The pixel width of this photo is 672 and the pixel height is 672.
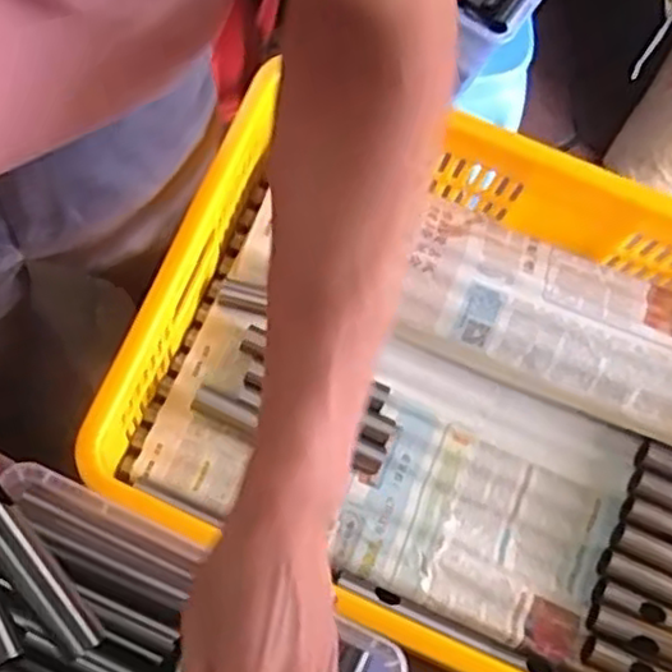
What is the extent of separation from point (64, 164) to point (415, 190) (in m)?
0.261

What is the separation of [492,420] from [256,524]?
15.53 inches

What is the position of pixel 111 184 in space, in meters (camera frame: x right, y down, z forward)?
(-0.166, -0.108, 0.606)

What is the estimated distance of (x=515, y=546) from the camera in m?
0.724

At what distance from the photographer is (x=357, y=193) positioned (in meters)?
0.392

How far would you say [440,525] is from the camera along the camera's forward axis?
714 millimetres

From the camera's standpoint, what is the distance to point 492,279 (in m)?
0.767

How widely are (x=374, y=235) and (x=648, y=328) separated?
461 mm

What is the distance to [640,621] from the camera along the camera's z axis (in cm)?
69.5

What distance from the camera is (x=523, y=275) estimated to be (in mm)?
785

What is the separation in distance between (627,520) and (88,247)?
0.520 m

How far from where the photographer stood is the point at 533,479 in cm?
75.0

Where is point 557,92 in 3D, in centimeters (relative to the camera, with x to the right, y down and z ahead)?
(40.0, -43.9, 166.5)

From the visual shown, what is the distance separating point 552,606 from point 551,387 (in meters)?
0.192

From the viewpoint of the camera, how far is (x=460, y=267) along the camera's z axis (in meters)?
0.771

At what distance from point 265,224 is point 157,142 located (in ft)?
0.570

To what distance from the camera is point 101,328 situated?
1.345 meters

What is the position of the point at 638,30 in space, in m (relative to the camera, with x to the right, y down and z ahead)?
(0.498, -0.503, 1.542)
